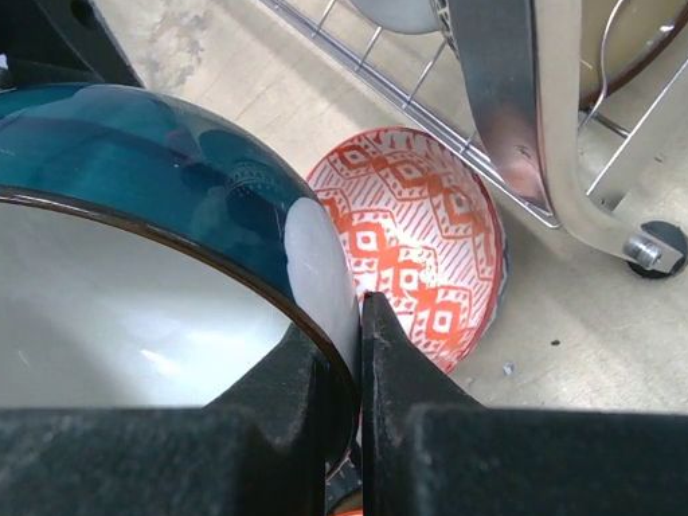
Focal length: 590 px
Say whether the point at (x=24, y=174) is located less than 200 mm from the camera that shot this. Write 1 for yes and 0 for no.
1
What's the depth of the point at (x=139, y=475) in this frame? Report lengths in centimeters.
approximately 3.3 cm
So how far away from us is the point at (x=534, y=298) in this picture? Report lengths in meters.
approximately 0.265 m
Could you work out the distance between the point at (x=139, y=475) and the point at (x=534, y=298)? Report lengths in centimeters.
approximately 25.2 cm
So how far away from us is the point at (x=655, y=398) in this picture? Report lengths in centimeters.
approximately 23.0 cm
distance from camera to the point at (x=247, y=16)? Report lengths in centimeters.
approximately 41.3 cm
